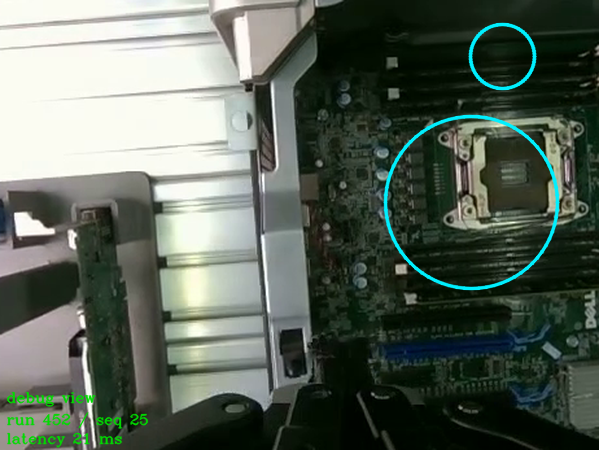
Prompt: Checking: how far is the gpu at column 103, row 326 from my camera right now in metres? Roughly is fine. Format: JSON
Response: {"result_m": 0.31}

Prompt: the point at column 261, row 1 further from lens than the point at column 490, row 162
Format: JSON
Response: {"result": false}

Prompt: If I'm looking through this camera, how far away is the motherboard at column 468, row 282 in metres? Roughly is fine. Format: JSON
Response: {"result_m": 0.35}

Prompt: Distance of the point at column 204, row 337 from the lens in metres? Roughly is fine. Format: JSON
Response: {"result_m": 0.37}

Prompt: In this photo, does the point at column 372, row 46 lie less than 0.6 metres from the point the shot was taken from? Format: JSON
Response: {"result": true}

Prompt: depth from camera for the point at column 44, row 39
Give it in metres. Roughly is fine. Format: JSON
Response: {"result_m": 0.36}

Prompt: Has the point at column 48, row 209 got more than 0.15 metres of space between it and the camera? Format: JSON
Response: {"result": true}

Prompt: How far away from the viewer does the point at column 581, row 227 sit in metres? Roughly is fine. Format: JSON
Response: {"result_m": 0.35}

